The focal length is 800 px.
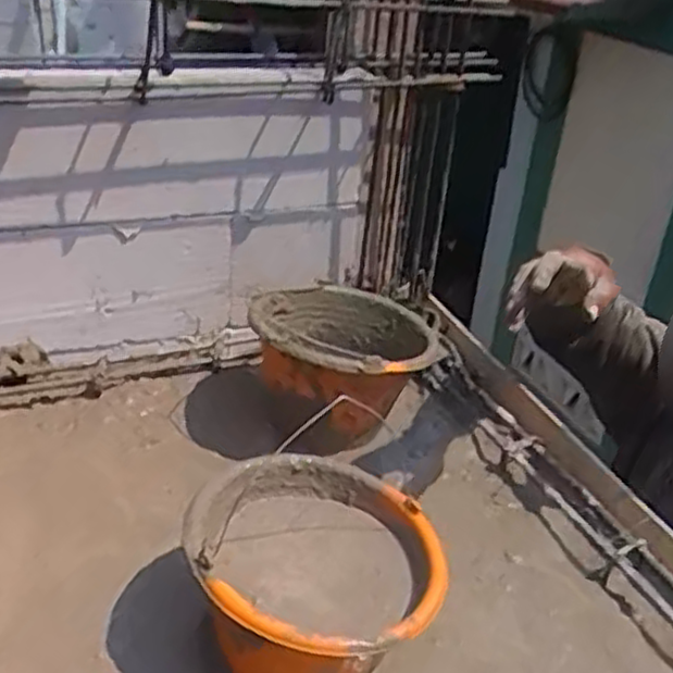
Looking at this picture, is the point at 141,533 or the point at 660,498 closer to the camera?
the point at 141,533

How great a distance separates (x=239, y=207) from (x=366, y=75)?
276mm

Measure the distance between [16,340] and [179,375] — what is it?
23.8 centimetres

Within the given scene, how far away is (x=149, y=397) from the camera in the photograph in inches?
46.12

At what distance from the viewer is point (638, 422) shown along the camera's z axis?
1200 millimetres

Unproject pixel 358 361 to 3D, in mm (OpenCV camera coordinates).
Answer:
(27, 31, 1002)

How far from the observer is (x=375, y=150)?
1303 mm

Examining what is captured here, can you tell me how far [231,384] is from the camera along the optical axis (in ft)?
3.925

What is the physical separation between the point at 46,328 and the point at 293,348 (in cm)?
40.4

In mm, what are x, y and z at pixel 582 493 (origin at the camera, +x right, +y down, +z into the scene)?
(321, 205, 1047)

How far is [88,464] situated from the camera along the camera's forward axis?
107.2 centimetres

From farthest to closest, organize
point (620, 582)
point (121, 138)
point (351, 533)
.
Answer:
point (121, 138) → point (620, 582) → point (351, 533)

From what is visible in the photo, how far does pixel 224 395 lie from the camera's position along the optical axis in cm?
117.9

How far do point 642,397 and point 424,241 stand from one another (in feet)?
1.425

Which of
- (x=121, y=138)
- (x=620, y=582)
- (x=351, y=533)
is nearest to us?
(x=351, y=533)

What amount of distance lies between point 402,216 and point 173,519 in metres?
0.644

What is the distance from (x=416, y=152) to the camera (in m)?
1.262

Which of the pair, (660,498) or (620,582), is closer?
(620,582)

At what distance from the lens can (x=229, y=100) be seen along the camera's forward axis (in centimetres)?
109.1

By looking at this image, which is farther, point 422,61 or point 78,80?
point 422,61

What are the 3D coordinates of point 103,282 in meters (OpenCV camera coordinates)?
(-0.338, -0.079, 1.165)

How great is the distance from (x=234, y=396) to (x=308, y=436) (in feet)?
0.442

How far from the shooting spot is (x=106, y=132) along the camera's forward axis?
42.25 inches
